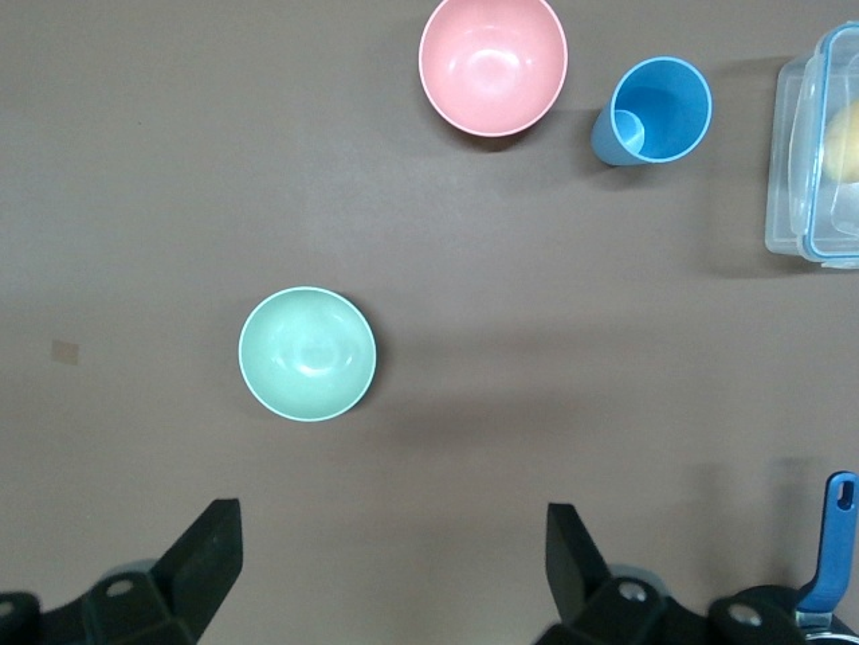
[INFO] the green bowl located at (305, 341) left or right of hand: left
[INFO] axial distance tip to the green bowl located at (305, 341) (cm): 39.1
